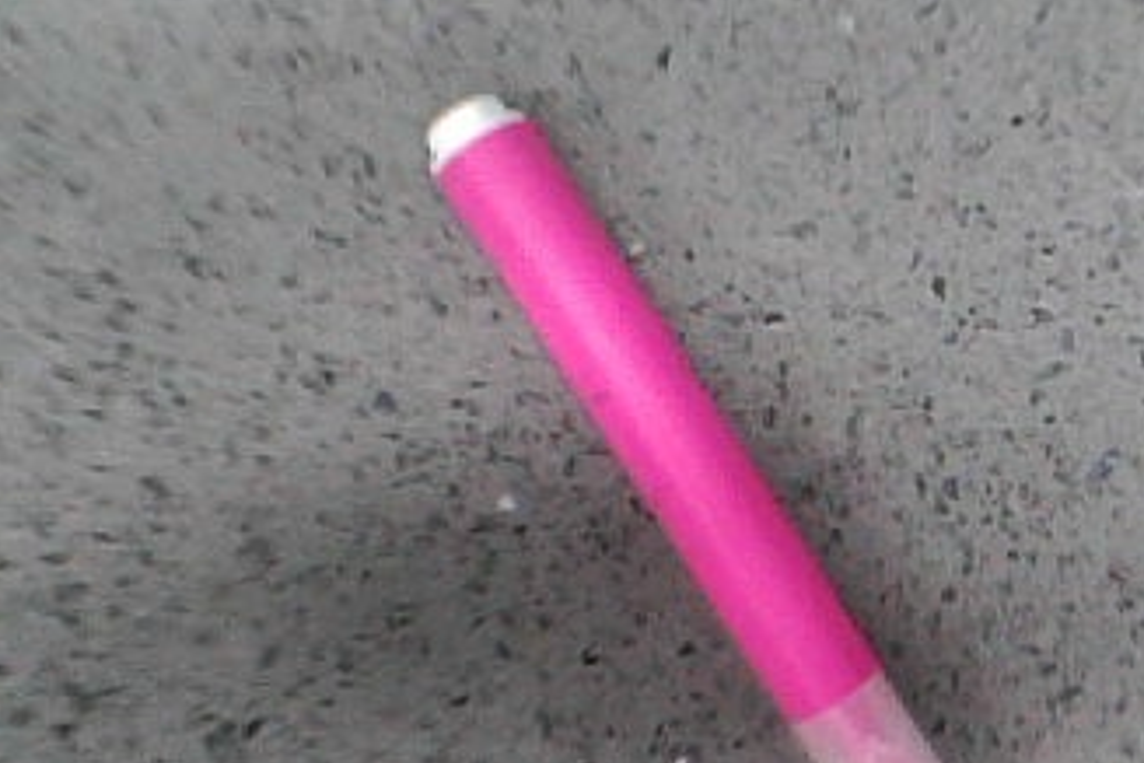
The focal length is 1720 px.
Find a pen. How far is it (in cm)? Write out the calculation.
Pixel: (498, 169)
Endpoints: (674, 537), (762, 480)
Span in pixels = √((762 - 674)² + (537 - 480)²) = 105 px
Actual span ≈ 1.4 cm
Distance = focal length · actual span / span in pixels = 1720 · 1.4 / 105 = 22.9 cm
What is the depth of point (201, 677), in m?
0.231
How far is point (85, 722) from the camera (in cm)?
22.7
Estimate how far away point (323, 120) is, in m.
0.241
